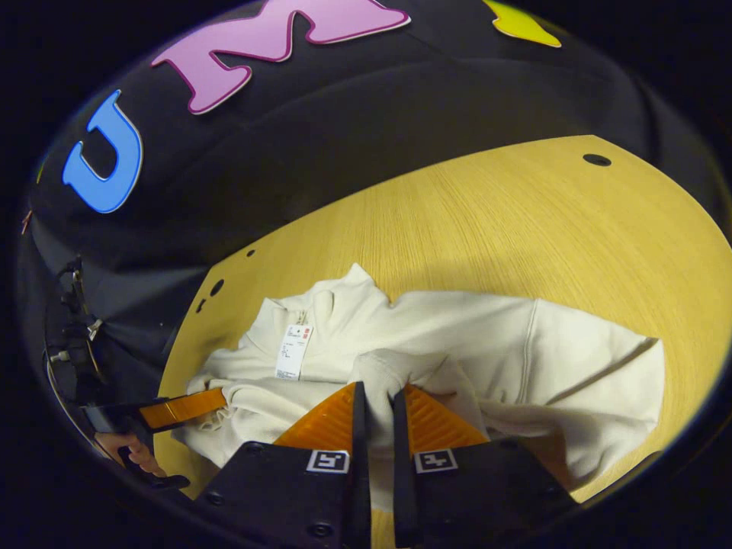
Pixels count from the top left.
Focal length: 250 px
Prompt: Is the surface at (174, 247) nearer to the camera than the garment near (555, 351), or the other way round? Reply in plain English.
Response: The nearer one is the garment near (555, 351).

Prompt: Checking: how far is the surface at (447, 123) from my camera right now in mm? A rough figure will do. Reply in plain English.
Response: I'd say 304 millimeters.

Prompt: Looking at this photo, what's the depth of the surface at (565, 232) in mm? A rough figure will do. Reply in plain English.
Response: It's 199 millimeters away.

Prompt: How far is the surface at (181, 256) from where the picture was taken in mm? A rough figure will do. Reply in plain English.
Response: Roughly 424 millimeters from the viewpoint.

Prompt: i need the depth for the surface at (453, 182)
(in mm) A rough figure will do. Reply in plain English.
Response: It's 348 millimeters away.

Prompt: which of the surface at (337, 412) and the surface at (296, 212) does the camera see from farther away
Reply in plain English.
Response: the surface at (296, 212)

